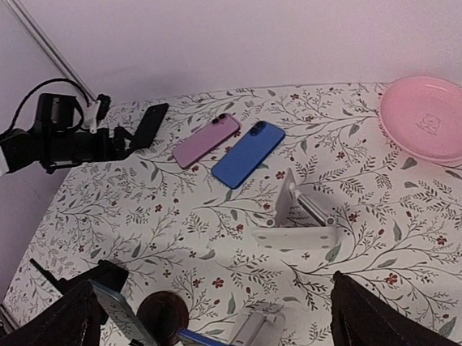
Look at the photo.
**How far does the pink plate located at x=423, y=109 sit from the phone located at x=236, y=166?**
36.4 centimeters

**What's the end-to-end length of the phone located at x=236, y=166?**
14.5 centimeters

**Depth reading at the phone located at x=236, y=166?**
49.2 centimeters

